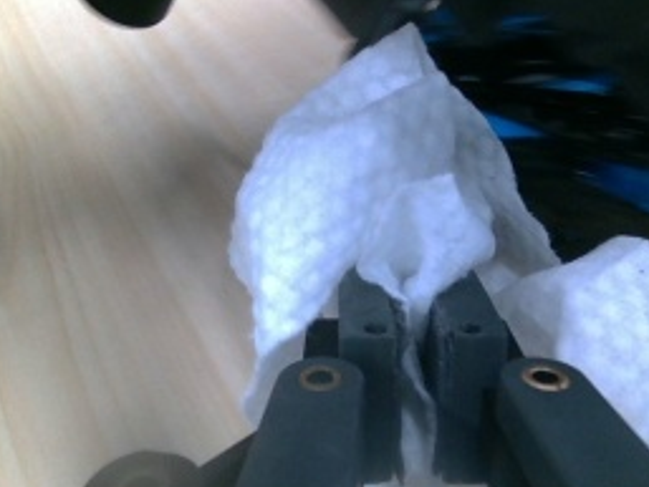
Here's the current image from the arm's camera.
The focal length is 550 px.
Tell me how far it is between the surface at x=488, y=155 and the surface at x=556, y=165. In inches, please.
1.0

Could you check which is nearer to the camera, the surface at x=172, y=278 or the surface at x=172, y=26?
surface at x=172, y=278

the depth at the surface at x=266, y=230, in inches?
3.0

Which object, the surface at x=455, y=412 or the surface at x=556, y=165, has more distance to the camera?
surface at x=556, y=165

